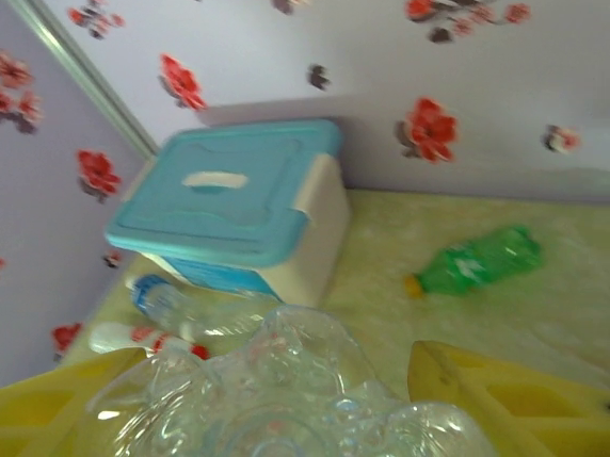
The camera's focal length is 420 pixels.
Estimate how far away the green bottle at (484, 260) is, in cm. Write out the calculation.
Real size ~ 16.1 cm
Opposite edges: (406, 289), (535, 242)
Size in the image = sqrt((535 - 406)**2 + (289 - 242)**2) = 137 px
Distance = focal length * real size / size in the image = 420 * 16.1 / 137 = 49.4 cm
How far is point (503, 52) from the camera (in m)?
0.457
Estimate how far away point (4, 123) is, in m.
0.707
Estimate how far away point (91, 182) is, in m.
0.846
